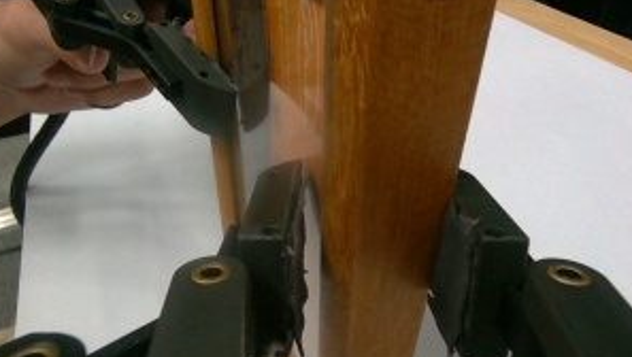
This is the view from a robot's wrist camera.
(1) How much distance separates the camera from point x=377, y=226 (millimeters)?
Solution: 80mm
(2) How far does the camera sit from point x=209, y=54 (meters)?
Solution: 0.18m
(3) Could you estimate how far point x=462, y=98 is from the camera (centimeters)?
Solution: 7cm
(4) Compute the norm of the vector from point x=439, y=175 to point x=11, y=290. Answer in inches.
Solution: 52in
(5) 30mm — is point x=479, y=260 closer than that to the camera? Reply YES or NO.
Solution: NO
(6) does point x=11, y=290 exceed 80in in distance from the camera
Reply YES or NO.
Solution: NO
